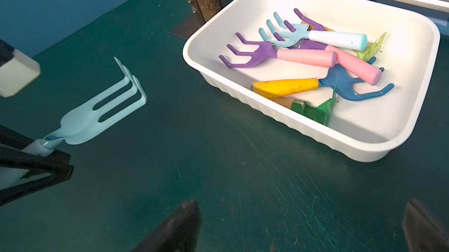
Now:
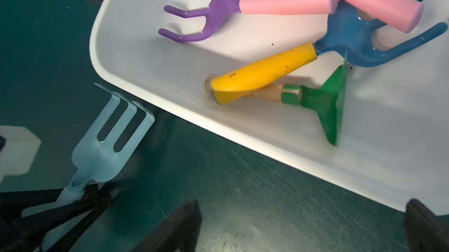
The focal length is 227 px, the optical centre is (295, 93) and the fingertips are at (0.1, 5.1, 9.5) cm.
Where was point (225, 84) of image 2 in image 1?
[261, 85]
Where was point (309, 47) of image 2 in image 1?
[315, 80]
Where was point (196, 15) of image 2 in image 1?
[243, 55]
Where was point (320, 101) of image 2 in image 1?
[315, 113]
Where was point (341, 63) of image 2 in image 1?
[330, 97]
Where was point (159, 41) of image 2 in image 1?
[216, 62]
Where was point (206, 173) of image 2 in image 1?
[223, 148]
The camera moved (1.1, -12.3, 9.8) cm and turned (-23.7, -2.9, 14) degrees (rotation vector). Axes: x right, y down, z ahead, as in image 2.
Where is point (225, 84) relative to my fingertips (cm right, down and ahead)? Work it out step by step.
In image 1: (261, 85)
Lens distortion: small
Without the rotation = (261, 85) rotated by (23.7, 2.9, -14) degrees = (257, -7)
Shift in y = -7 − 84 = -91 px
Pixels from centre = -7 − 93 = -100 px
Depth = (focal length × move down − pixels from centre × move ahead) / shift = (227 × (-12.3) − (-100) × 9.8) / (-91) = (-2792.1 − (-980)) / (-91) = -1812.1 / (-91) = 19.9 cm
Right of the camera = (x − centre x) × depth / focal length = (225 − 295) × 19.9 / 227 = -6.1 cm
Down from the camera = (y − centre y) × depth / focal length = (84 − 93) × 19.9 / 227 = -0.8 cm
Offset = (right, down, depth) − fingertips = (-6.1, -0.8, 19.9) − (0.1, 5.1, 9.5) = (-6.2, -5.9, 10.4) cm
Between the fingers? no
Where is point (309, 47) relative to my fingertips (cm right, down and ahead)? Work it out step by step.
In image 1: (315, 80)
Lens distortion: small
Without the rotation = (315, 80) rotated by (23.7, 2.9, -14) degrees = (313, -29)
Shift in y = -29 − 47 = -76 px
Pixels from centre = -29 − 93 = -122 px
Depth = (focal length × move down − pixels from centre × move ahead) / shift = (227 × (-12.3) − (-122) × 9.8) / (-76) = (-2792.1 − (-1195.6)) / (-76) = -1596.5 / (-76) = 21.0 cm
Right of the camera ≈ 1.3 cm
Down from the camera ≈ -3.9 cm
Offset = (right, down, depth) − fingertips = (1.3, -3.9, 21.0) − (0.1, 5.1, 9.5) = (1.2, -9.0, 11.5) cm
Between the fingers? no
